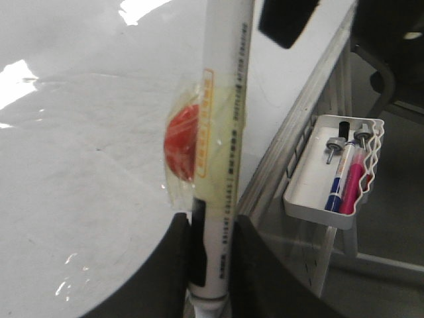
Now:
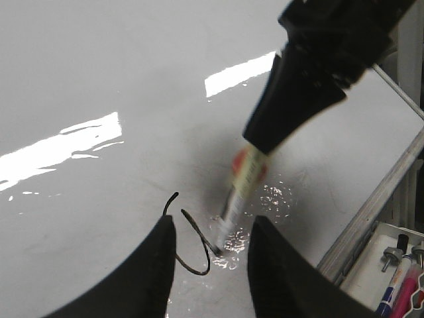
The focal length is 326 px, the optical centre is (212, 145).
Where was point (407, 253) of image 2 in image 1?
[350, 139]
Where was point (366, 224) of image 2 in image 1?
[305, 114]
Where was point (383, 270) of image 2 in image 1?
[327, 162]
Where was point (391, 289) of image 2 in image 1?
[338, 179]
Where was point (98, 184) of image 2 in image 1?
out of view
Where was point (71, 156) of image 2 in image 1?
out of view
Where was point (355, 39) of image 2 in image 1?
moved
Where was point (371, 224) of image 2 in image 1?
[310, 116]
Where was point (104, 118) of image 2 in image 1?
out of view
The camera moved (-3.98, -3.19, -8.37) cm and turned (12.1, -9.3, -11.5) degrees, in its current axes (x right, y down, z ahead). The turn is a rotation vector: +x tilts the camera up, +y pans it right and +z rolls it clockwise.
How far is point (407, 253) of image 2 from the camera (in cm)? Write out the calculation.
In image 1: (350, 139)
Lens distortion: small
Without the rotation = (350, 139) rotated by (-12.1, 9.3, 11.5) degrees = (414, 248)
Parallax in x = 414 - 407 = 7 px, too small to triangulate
Estimated depth ≈ 53.5 cm
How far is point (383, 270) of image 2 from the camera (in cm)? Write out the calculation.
In image 1: (327, 162)
Lens distortion: small
Without the rotation = (327, 162) rotated by (-12.1, 9.3, 11.5) degrees = (383, 268)
Parallax in y = 268 - 270 = -2 px, too small to triangulate
Estimated depth ≈ 51.6 cm
